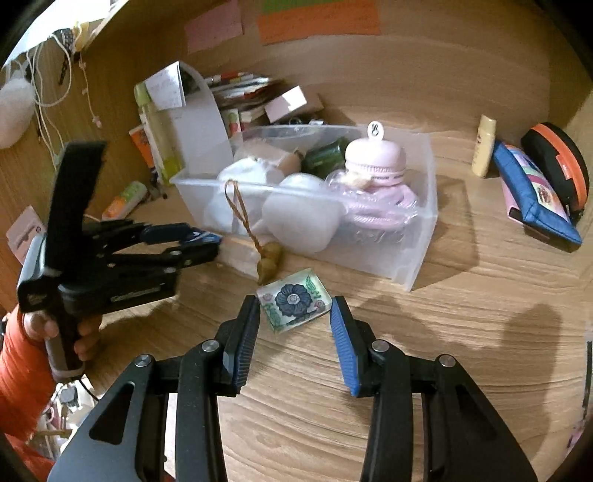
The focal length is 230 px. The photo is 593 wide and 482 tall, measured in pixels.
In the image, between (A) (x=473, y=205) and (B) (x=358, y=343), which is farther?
(A) (x=473, y=205)

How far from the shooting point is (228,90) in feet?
0.960

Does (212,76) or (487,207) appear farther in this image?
(212,76)

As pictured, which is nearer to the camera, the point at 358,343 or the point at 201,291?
the point at 358,343

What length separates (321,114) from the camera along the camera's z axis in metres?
0.358

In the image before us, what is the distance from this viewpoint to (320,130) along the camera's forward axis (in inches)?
10.36

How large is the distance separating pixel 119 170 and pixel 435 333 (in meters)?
0.543

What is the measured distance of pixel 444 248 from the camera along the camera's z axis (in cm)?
18.8

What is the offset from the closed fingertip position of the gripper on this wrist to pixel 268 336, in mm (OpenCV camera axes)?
(-19, 30, 31)

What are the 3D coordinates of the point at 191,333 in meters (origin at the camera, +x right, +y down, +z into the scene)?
(-0.085, 0.073, 0.169)

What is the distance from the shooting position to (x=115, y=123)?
0.994 ft

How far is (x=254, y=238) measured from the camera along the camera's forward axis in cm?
19.7

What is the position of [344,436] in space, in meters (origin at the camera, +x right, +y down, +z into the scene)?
(0.031, 0.115, 0.101)

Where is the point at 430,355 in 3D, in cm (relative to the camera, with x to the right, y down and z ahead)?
(9.7, 7.6, 12.6)

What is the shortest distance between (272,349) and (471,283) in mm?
177

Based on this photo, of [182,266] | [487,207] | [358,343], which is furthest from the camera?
[487,207]

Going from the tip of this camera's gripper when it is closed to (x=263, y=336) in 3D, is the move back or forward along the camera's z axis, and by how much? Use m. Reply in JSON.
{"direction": "forward", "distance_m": 0.032}

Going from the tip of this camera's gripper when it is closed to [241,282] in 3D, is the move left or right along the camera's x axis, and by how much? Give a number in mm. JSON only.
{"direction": "left", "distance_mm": 47}

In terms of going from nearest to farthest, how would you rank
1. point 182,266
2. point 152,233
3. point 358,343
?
point 358,343
point 182,266
point 152,233

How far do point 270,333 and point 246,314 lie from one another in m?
0.074

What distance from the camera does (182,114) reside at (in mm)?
315

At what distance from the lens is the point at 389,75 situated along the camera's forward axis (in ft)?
0.855

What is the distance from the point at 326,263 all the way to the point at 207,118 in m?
0.292

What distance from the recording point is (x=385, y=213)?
129 millimetres

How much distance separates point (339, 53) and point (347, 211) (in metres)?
0.313

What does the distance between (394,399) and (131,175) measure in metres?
0.523

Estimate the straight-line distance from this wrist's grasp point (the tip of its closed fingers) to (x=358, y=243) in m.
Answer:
0.070
